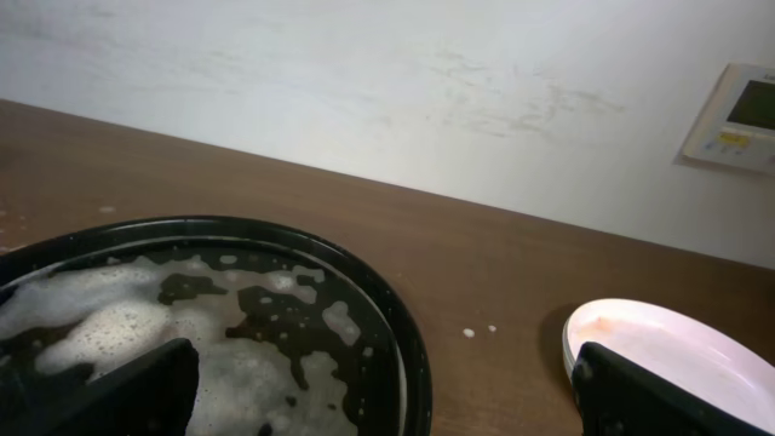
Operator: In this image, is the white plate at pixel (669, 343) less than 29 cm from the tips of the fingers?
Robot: No
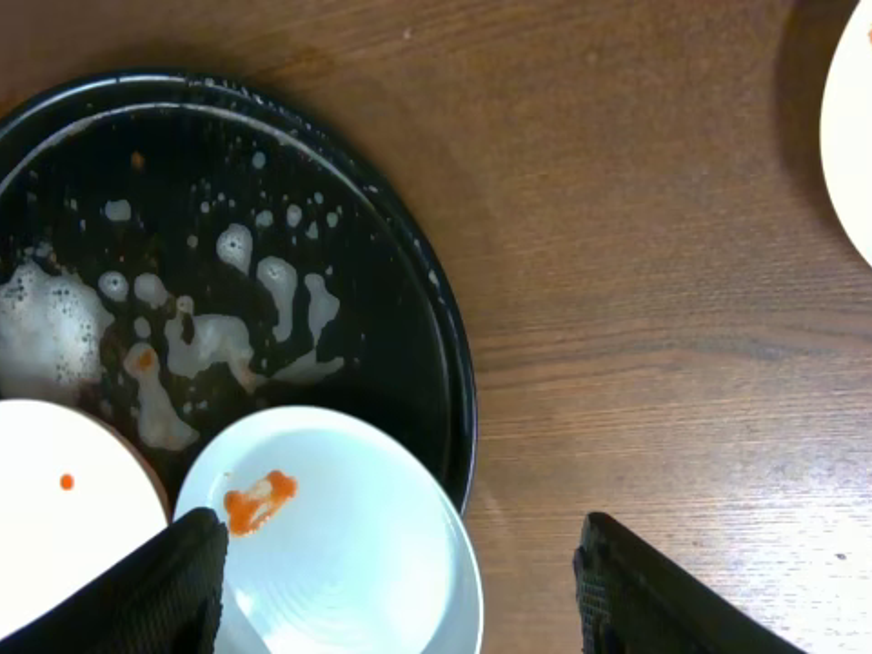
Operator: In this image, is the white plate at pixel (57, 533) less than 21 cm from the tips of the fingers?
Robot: No
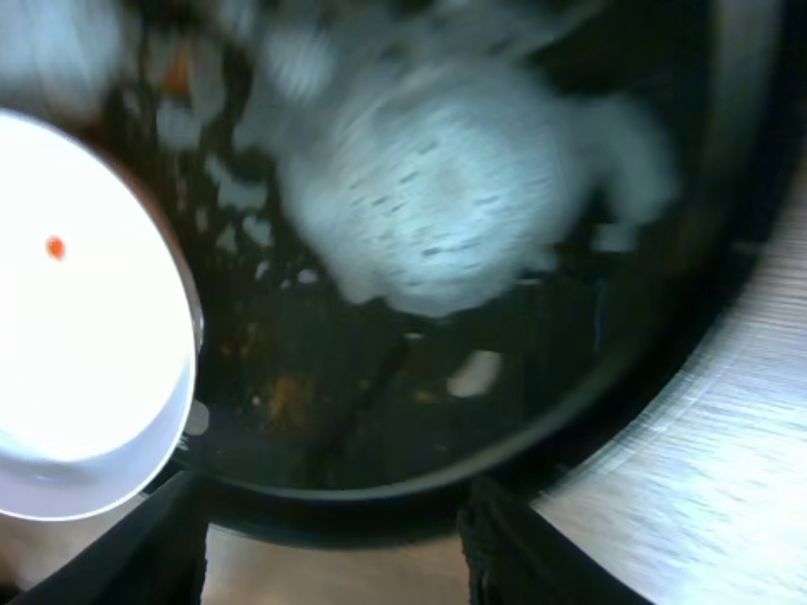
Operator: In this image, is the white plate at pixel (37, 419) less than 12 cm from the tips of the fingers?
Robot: No
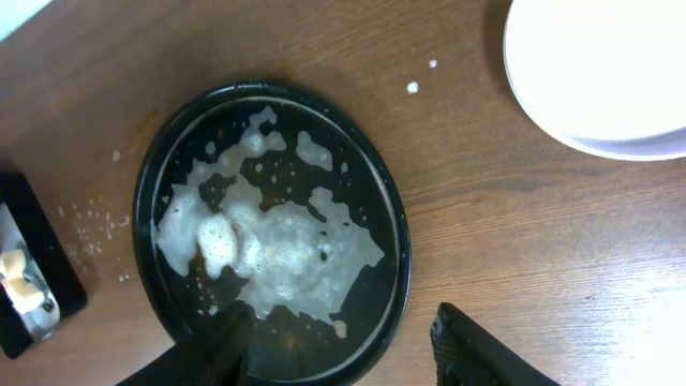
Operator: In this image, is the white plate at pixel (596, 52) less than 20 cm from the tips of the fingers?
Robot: No
